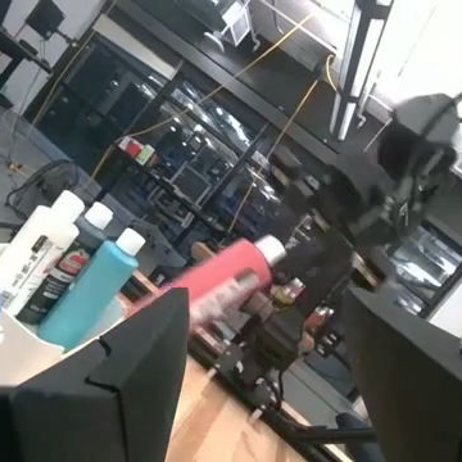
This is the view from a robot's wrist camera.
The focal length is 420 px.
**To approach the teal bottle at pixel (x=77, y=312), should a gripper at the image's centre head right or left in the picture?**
left

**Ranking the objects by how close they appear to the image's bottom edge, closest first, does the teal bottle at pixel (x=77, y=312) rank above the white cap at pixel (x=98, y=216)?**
yes

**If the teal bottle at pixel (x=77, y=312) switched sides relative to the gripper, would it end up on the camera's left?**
no

